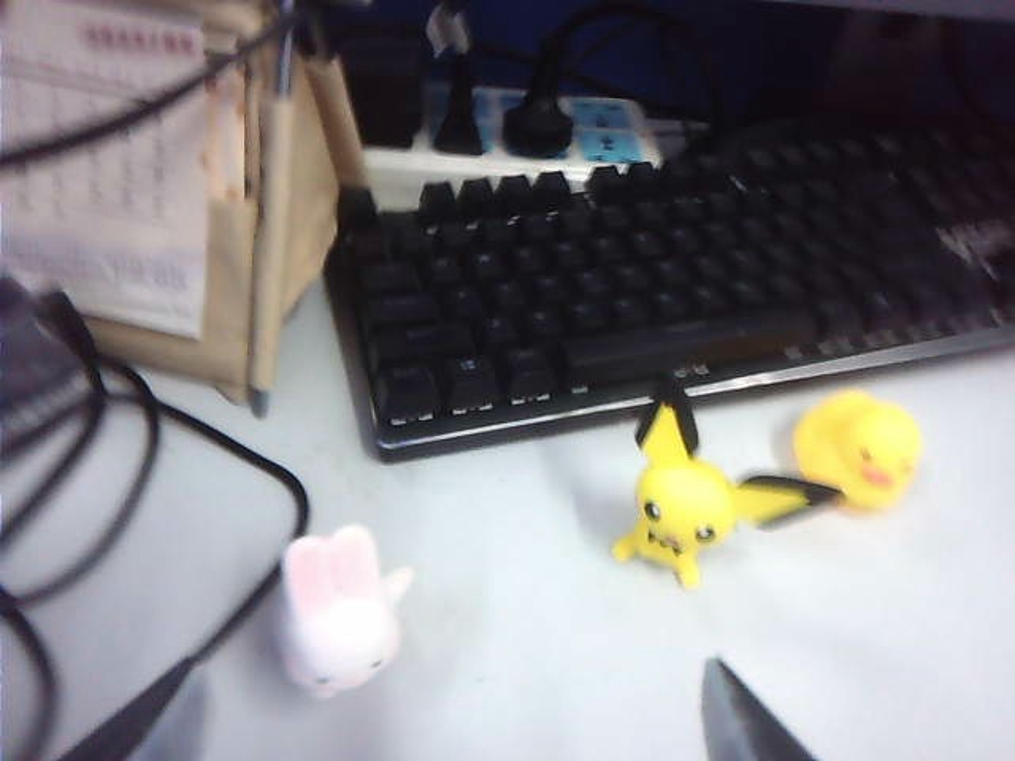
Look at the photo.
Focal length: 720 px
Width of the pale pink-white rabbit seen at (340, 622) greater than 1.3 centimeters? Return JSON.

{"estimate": true}

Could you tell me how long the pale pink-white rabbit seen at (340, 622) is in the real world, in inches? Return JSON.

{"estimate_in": 1.6}

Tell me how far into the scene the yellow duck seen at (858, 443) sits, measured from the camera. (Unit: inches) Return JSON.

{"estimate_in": 10.4}

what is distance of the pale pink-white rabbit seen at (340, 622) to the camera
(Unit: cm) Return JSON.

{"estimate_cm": 17.3}

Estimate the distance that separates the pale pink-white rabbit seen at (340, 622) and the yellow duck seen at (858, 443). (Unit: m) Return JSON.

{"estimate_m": 0.194}

